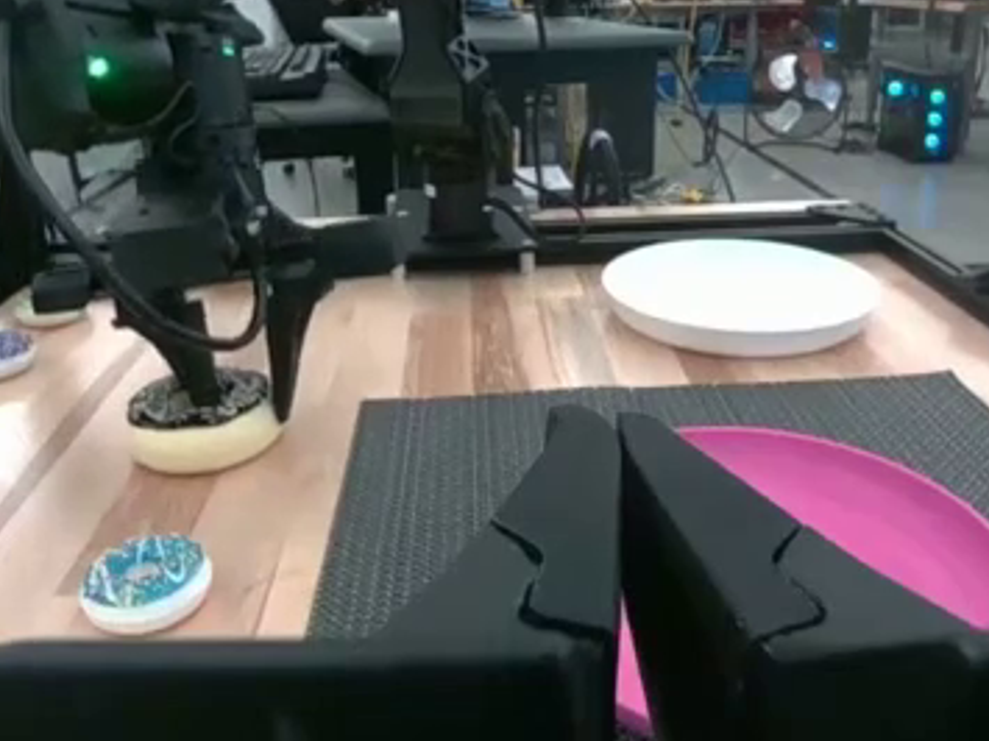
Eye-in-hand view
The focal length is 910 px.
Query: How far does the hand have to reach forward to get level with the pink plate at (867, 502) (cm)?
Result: 24.6 cm
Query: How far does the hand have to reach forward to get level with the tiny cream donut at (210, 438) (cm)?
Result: 30.1 cm
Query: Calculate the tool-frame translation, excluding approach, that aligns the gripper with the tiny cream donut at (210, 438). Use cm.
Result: left by 17.0 cm, down by 17.2 cm
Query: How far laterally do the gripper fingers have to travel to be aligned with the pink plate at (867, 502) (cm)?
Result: right by 13.8 cm
